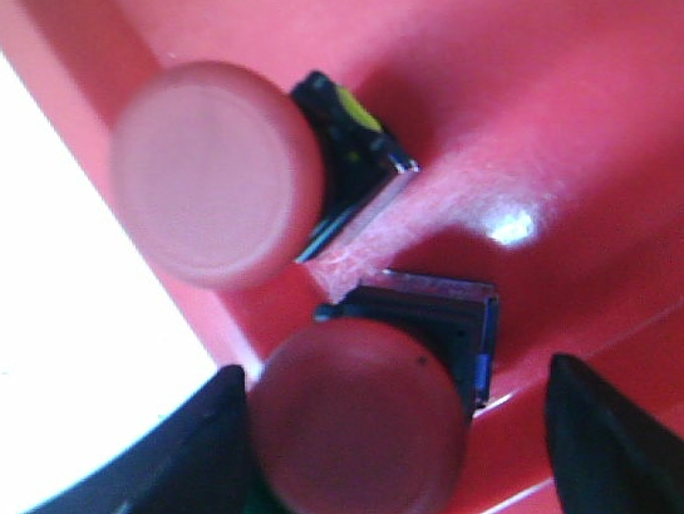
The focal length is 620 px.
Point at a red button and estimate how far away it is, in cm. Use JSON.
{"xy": [357, 411], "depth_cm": 9.8}
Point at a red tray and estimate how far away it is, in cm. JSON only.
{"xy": [594, 108], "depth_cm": 15.5}
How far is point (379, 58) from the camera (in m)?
0.167
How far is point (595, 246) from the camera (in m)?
0.158
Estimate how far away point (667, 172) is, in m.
0.152
